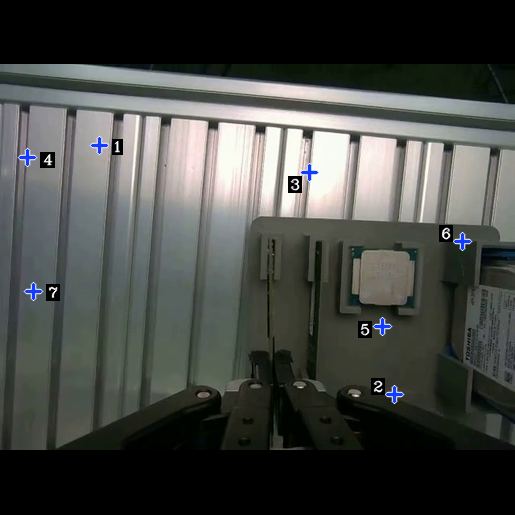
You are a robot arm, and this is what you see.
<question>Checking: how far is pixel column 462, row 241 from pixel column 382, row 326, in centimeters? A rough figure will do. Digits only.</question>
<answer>10</answer>
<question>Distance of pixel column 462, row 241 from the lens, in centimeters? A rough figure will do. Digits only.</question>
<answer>26</answer>
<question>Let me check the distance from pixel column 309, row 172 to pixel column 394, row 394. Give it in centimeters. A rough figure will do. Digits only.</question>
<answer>20</answer>
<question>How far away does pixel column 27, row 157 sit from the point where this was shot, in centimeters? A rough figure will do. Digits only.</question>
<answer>26</answer>
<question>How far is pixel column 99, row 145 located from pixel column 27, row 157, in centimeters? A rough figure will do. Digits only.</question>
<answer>6</answer>
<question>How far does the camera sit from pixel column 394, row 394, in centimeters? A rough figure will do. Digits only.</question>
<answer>26</answer>
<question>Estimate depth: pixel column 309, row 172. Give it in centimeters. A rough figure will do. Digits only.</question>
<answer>27</answer>
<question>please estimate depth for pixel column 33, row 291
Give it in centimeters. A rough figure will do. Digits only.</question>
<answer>26</answer>
